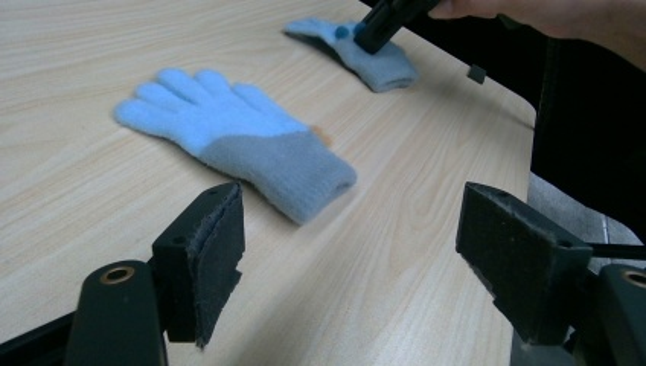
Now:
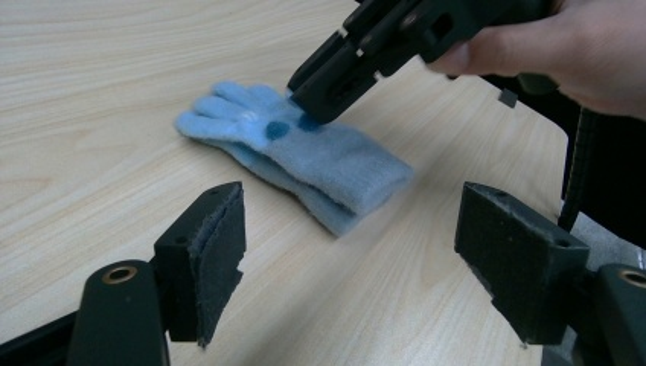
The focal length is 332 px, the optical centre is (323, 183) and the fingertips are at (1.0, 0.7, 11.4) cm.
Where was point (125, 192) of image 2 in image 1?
[55, 193]
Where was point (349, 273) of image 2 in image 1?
[313, 265]
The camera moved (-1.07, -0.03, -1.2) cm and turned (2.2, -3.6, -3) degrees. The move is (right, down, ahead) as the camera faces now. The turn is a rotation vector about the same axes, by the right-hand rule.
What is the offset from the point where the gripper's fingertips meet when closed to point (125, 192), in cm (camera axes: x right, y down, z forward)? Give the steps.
Match in image 1: (55, 193)
Lens distortion: small
With the camera's turn undone = (55, 193) rotated by (-2.2, 3.6, 3) degrees = (87, 192)
Disparity in x = 87 − 125 = -38 px
Pixels from centre = 87 − 323 = -236 px
Depth = (focal length × move right − pixels from centre × move ahead) / disparity = (332 × (-1.07) − (-236) × (-1.2)) / (-38) = (-355.24 − 283.2) / (-38) = -638.44 / (-38) = 16.8 cm
Right of the camera = (x − centre x) × depth / focal length = (125 − 323) × 16.8 / 332 = -10.0 cm
Down from the camera = (y − centre y) × depth / focal length = (192 − 183) × 16.8 / 332 = 0.5 cm
From the fingertips = (right, down, depth) − fingertips = (-10.0, 0.5, 16.8) − (1.0, 0.7, 11.4) = (-11.0, -0.2, 5.4) cm
Between the fingers? no
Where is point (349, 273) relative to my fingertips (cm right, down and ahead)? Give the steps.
Match in image 1: (313, 265)
Lens distortion: small
With the camera's turn undone = (313, 265) rotated by (-2.2, 3.6, 3) degrees = (329, 279)
Disparity in x = 329 − 349 = -20 px
Pixels from centre = 329 − 323 = 6 px
Depth = (focal length × move right − pixels from centre × move ahead) / disparity = (332 × (-1.07) − 6 × (-1.2)) / (-20) = (-355.24 − (-7.2)) / (-20) = -348.04 / (-20) = 17.4 cm
Right of the camera = (x − centre x) × depth / focal length = (349 − 323) × 17.4 / 332 = 1.4 cm
Down from the camera = (y − centre y) × depth / focal length = (273 − 183) × 17.4 / 332 = 4.7 cm
From the fingertips = (right, down, depth) − fingertips = (1.4, 4.7, 17.4) − (1.0, 0.7, 11.4) = (0.4, 4.0, 6.0) cm
Between the fingers? no
